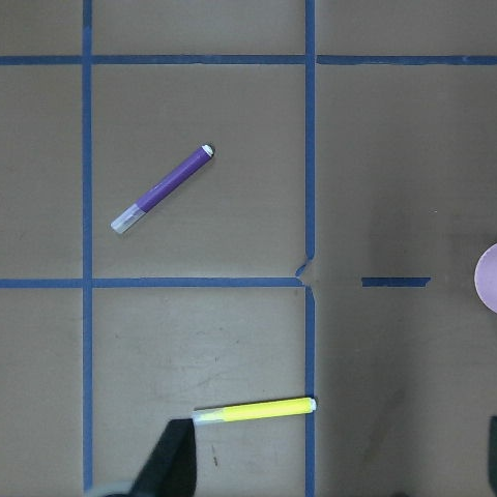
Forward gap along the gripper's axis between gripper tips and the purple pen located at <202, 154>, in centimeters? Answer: 36.1
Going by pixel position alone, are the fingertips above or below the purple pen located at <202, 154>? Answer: below
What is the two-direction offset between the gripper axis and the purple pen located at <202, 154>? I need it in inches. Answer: left 4.9; up 4.8
